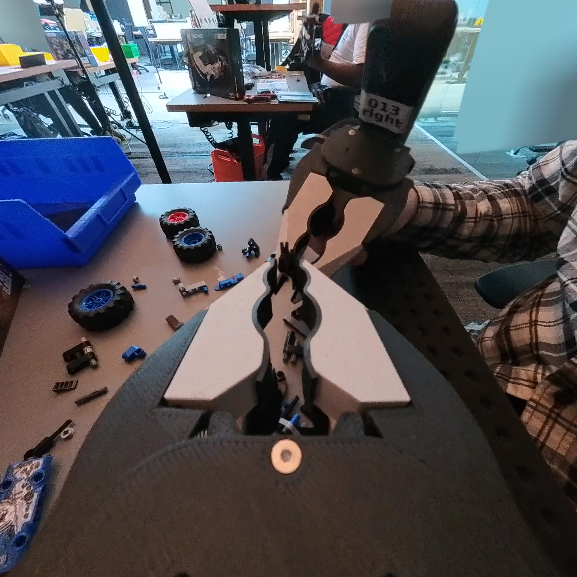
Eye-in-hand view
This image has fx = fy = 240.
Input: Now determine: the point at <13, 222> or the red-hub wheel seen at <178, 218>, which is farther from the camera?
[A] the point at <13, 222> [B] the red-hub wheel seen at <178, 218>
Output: B
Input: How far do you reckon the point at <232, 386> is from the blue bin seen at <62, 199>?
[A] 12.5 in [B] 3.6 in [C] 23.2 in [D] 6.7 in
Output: C
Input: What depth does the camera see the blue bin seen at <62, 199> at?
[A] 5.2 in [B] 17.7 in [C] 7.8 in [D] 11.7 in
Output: B
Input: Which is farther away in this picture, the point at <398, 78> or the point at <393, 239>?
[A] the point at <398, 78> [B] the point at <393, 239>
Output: B
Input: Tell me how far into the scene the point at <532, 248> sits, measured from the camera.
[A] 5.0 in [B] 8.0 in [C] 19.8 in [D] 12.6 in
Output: D
